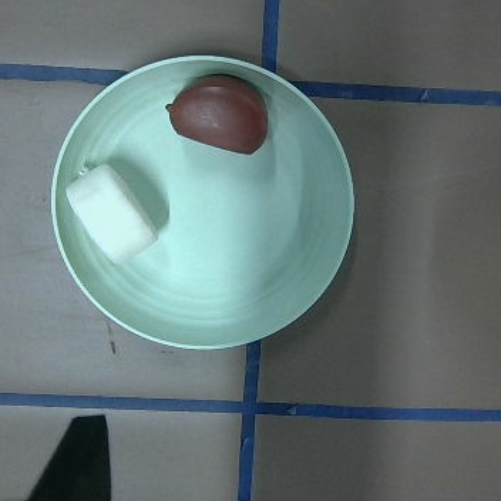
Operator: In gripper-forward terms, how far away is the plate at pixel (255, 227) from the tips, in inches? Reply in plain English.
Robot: The forward offset of the plate at pixel (255, 227) from the gripper's fingertips along the tool axis is 12.1 in.
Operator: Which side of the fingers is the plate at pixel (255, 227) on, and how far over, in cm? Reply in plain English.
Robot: The lateral shift required before the jaws line up with the plate at pixel (255, 227) is 1.4 cm left.
